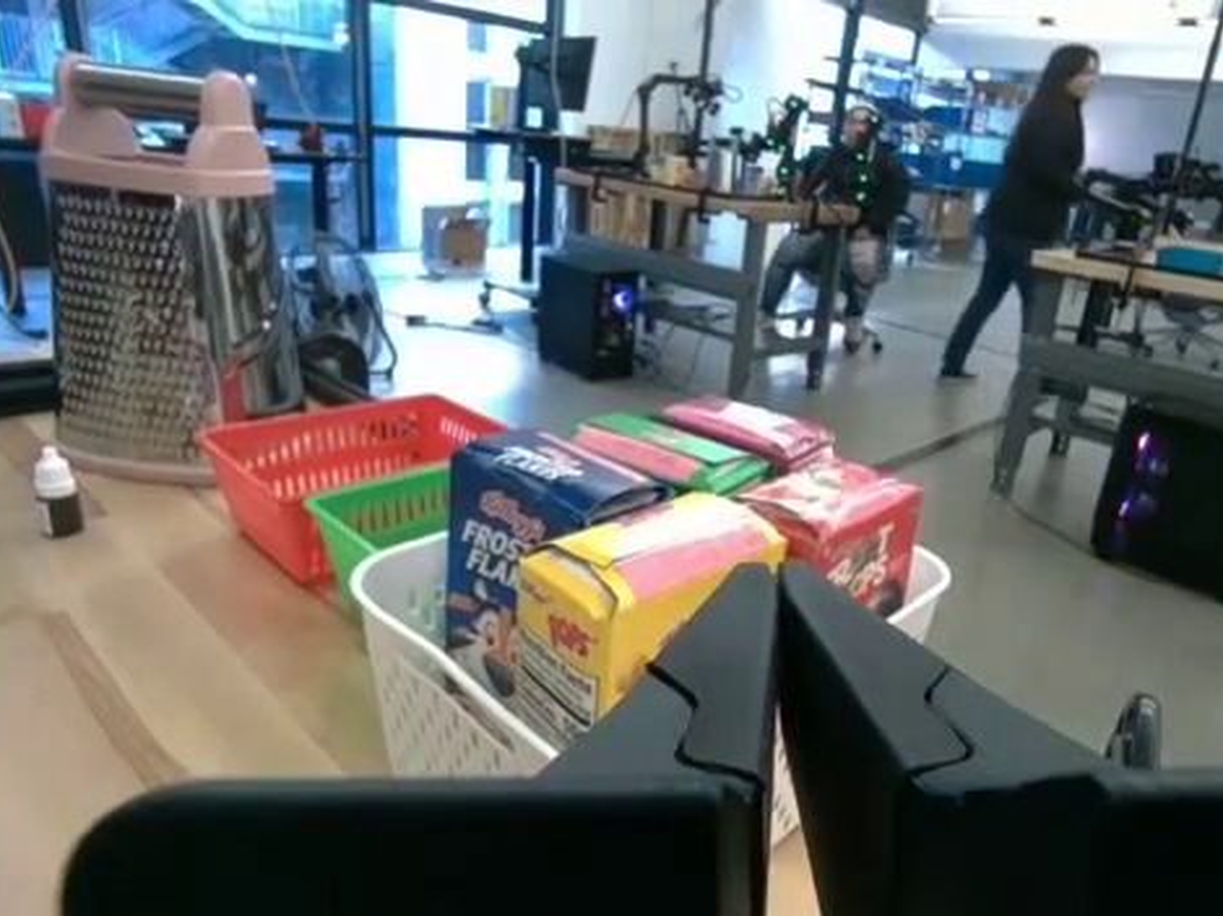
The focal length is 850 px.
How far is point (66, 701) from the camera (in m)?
0.336
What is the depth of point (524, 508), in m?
0.274
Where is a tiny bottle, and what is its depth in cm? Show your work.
Pixel: (53, 477)
Opposite edges: (47, 448), (65, 535)
Apparent size = sqrt((65 - 47)**2 + (535 - 448)**2) = 89 px
Physical size ~ 4.7 cm
Depth = focal length * physical size / apparent size = 850 * 4.7 / 89 = 44.9 cm
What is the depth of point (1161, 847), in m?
0.034
